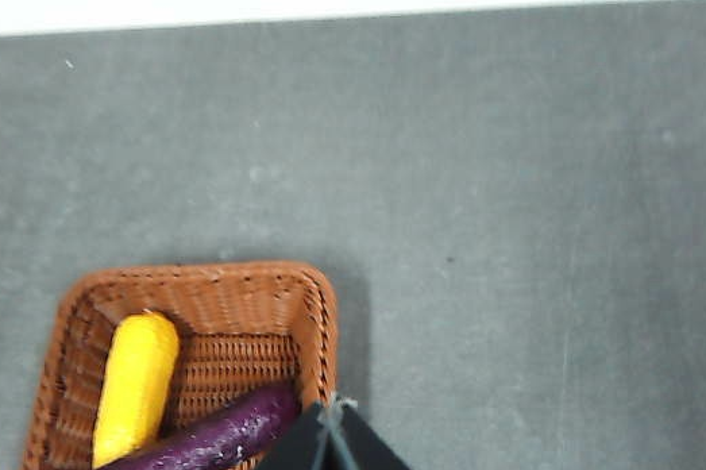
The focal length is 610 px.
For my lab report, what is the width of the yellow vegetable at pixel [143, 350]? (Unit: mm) about 41 millimeters
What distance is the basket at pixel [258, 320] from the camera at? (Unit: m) about 0.448 meters
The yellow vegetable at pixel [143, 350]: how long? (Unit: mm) about 101 millimeters
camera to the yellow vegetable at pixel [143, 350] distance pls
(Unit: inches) about 16.3 inches
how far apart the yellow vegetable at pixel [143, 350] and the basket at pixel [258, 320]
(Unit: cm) about 8.3 centimeters
